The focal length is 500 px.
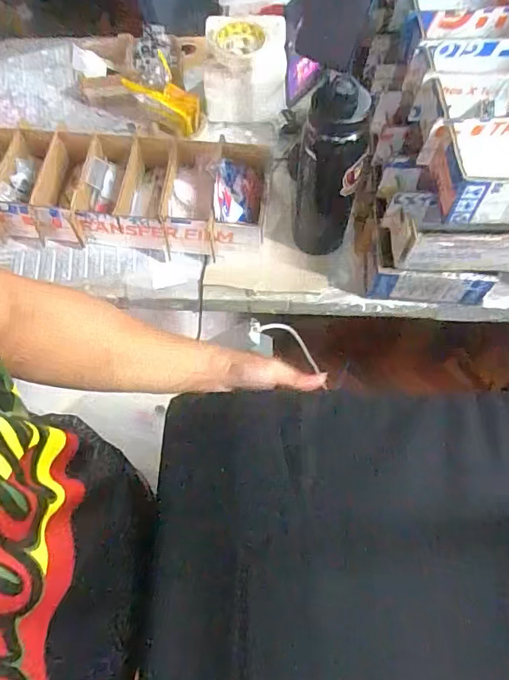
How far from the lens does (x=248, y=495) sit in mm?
483

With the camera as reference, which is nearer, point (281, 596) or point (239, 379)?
point (281, 596)

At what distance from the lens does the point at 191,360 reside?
529mm

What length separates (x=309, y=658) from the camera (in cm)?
43.3

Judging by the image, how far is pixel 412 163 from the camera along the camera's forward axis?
24.47 inches

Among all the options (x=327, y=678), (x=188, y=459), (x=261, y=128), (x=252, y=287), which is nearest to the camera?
(x=327, y=678)

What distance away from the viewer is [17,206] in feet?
2.293

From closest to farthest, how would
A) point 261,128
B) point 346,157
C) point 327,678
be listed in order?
point 327,678, point 346,157, point 261,128

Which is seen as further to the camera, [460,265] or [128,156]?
[128,156]

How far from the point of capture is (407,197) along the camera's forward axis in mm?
608

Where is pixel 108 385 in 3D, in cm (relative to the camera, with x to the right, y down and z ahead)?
(-14.2, 4.2, 48.0)

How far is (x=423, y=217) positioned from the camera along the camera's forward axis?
632mm

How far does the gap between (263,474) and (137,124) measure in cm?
67.6

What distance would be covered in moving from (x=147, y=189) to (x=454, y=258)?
0.465m

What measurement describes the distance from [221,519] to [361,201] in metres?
0.499

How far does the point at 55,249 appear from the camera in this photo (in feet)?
2.468

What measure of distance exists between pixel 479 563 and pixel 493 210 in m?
0.350

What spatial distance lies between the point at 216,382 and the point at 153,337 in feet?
0.283

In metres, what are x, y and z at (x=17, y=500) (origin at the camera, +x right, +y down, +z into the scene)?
(-0.126, 0.084, 0.266)

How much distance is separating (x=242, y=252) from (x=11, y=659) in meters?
0.553

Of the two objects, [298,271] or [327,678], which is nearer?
[327,678]

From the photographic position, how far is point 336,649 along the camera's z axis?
1.421 ft

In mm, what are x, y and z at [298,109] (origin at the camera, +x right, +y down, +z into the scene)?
(72, -383, 792)
